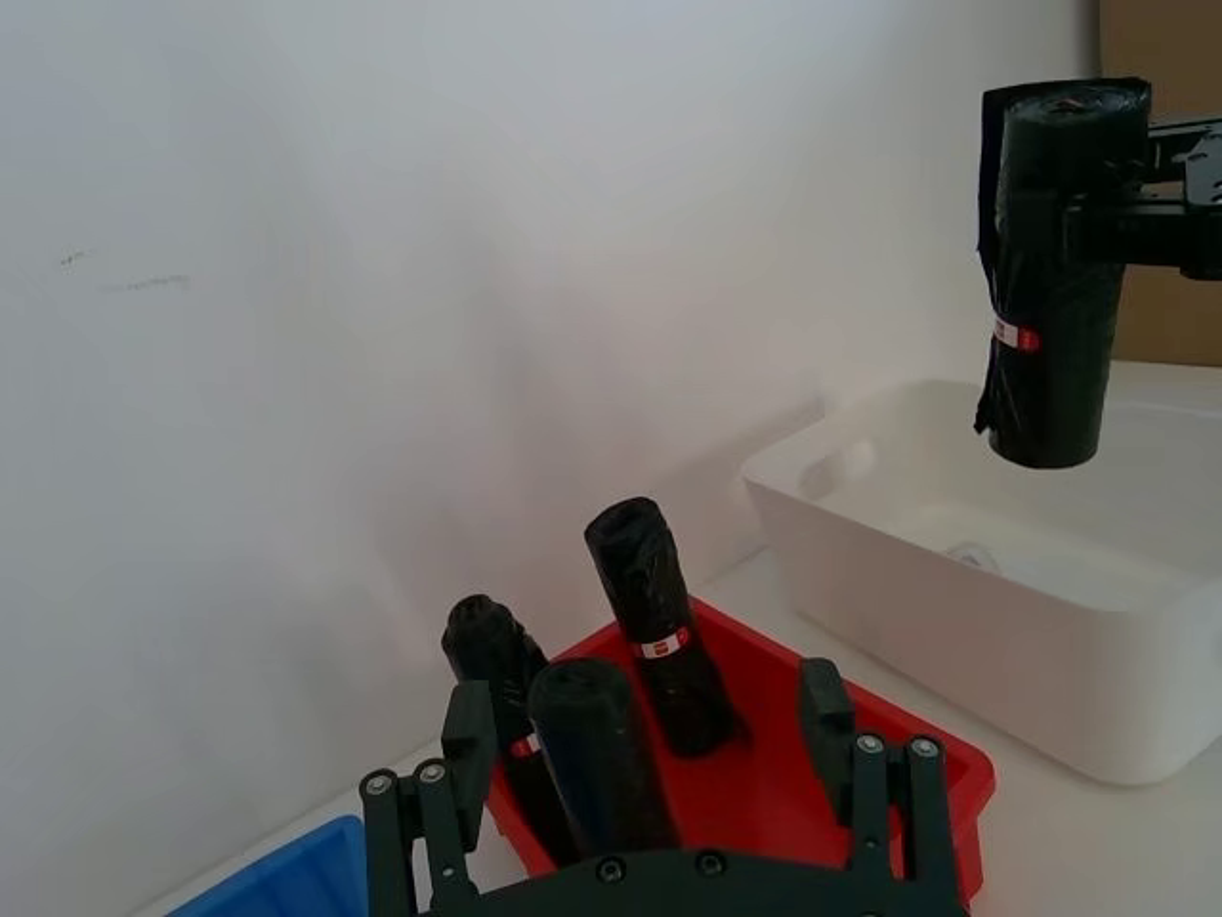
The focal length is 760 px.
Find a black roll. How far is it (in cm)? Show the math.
Pixel: (602, 755)
Edge pixels: (551, 774), (648, 744)
Size in the image = sqrt((648 - 551)**2 + (774 - 744)**2) = 102 px
Physical size ~ 3.9 cm
Distance from the camera = focal length * physical size / size in the image = 760 * 3.9 / 102 = 29.1 cm
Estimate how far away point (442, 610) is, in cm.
53.5
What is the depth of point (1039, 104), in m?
0.27
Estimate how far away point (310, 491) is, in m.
0.48
